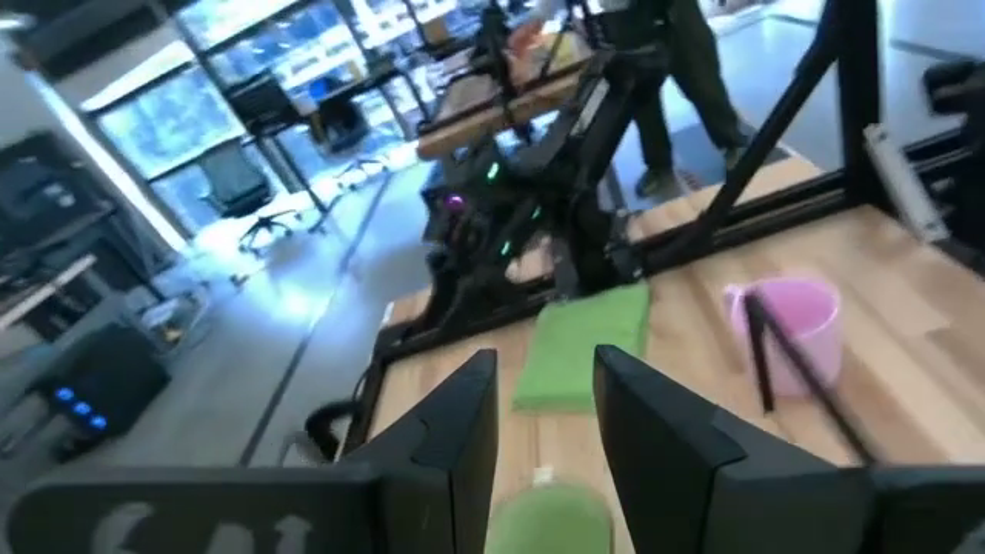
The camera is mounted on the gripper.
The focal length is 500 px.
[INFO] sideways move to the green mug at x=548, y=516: Right 2.4 centimeters.
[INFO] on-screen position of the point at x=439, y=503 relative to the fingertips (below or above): Below.
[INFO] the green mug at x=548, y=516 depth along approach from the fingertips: 16.6 centimeters.
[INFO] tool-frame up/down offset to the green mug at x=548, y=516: Down 20.9 centimeters.
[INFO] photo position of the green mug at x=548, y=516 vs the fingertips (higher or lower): Lower.
